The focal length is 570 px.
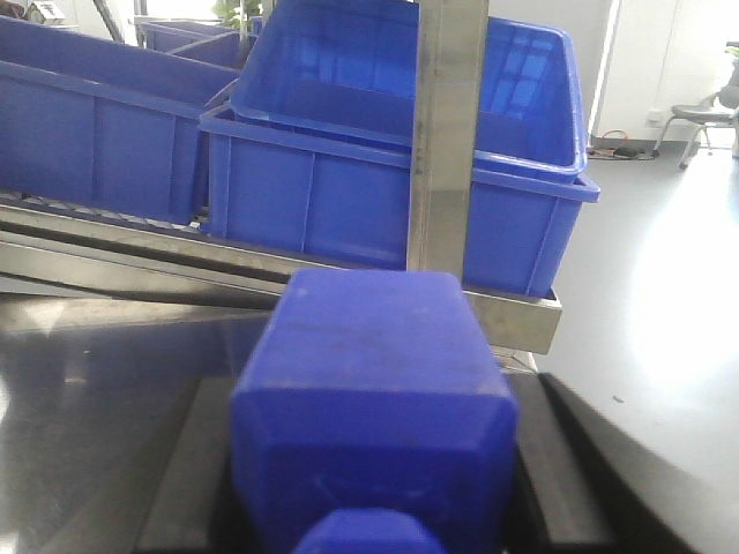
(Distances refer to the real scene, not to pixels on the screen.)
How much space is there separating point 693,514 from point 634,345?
216.6 cm

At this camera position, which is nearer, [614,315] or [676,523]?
[676,523]

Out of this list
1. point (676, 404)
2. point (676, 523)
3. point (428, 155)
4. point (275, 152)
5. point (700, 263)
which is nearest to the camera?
point (676, 523)

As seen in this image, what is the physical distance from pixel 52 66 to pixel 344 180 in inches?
23.35

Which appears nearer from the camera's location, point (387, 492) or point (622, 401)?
point (387, 492)

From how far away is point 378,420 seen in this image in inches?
3.01

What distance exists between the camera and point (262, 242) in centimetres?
73.2

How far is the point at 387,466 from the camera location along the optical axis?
7.7cm

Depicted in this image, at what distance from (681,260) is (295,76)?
2.423 m

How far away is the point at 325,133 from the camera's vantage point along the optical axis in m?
0.677

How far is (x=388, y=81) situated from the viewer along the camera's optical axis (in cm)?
95.0

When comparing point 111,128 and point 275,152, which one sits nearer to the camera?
point 275,152

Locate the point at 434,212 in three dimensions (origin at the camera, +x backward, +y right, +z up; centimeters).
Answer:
(-62.5, 7.4, 4.8)

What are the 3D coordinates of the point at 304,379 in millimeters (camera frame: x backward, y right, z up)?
(-79, -9, -17)

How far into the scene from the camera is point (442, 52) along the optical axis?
553 millimetres

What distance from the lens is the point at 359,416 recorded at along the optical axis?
7.6 centimetres

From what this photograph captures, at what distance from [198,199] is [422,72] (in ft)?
1.249

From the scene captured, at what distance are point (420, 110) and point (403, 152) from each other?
0.103 m

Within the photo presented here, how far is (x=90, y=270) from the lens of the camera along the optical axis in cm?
68.4

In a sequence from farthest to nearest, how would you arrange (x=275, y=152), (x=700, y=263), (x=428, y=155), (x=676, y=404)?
(x=700, y=263) → (x=676, y=404) → (x=275, y=152) → (x=428, y=155)

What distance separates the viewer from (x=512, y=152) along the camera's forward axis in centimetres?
92.8

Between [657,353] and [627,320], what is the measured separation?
0.740 feet

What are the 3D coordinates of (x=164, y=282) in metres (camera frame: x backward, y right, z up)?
(-0.689, -0.244, -0.030)
